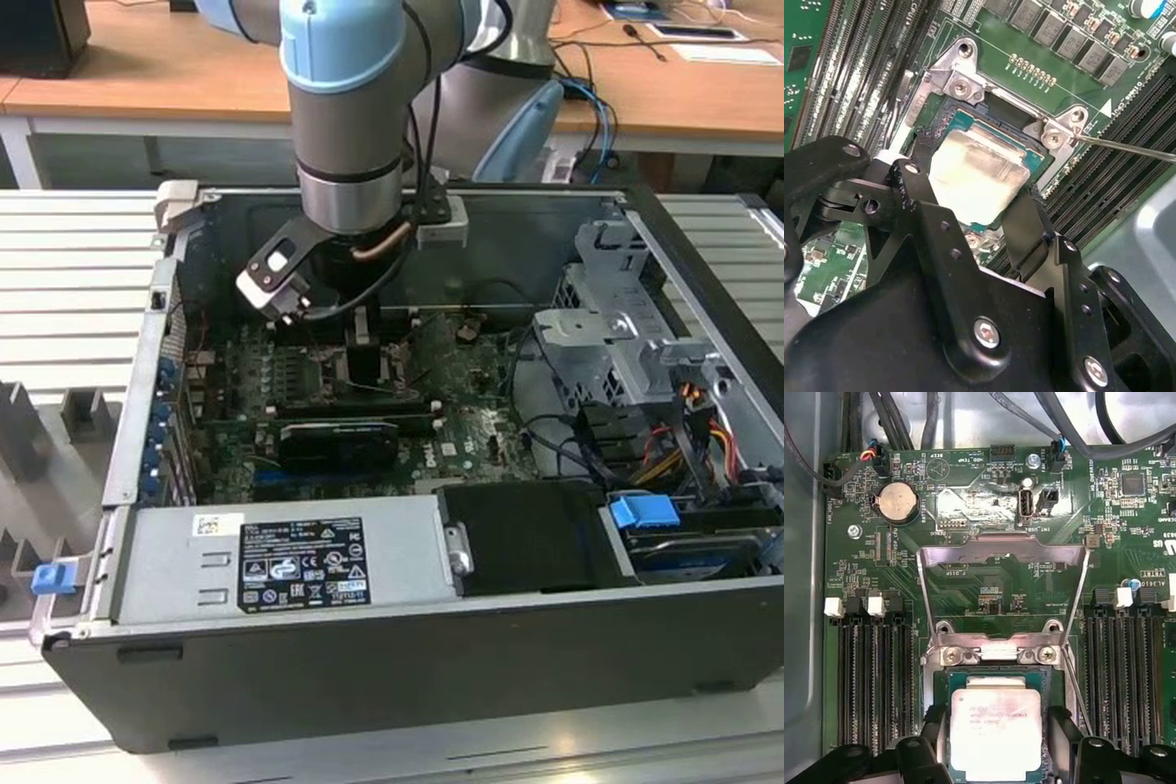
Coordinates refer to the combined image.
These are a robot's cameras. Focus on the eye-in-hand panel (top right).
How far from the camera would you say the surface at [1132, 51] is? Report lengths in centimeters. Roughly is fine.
13
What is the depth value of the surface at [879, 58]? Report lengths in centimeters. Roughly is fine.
12
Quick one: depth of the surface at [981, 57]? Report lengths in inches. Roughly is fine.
5
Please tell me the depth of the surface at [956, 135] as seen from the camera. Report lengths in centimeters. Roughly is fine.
14
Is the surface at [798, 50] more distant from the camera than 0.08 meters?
yes
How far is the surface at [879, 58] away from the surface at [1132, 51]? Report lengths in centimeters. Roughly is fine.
10
